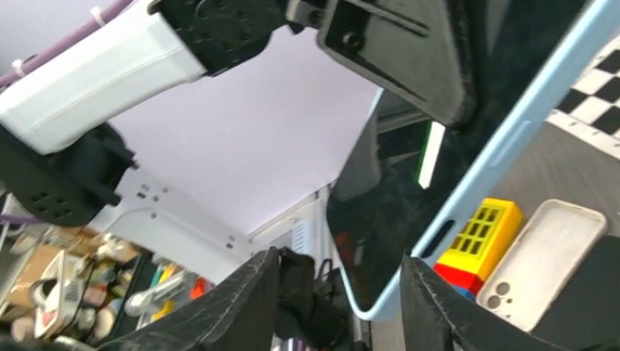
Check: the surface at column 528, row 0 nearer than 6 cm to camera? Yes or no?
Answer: No
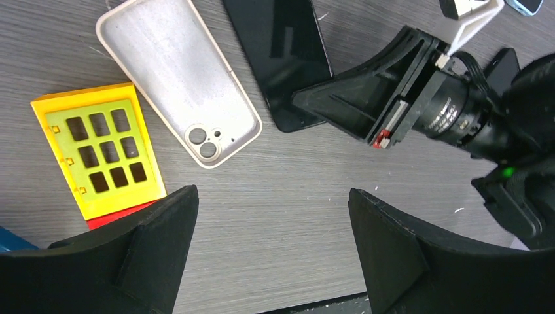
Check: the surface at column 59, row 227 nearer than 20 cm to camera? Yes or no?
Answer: No
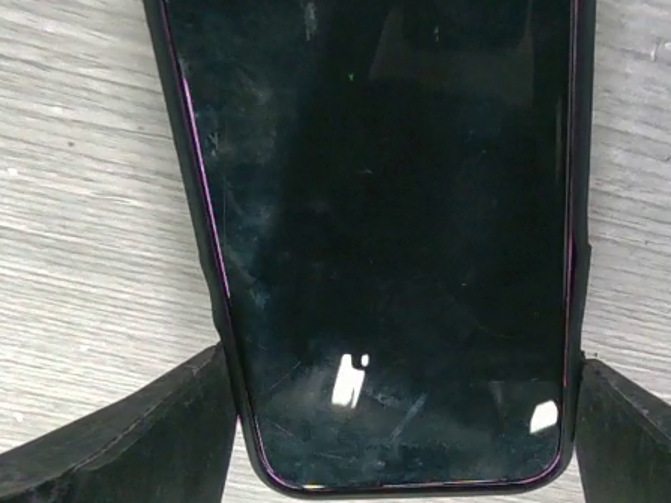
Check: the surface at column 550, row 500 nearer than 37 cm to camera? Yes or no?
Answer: Yes
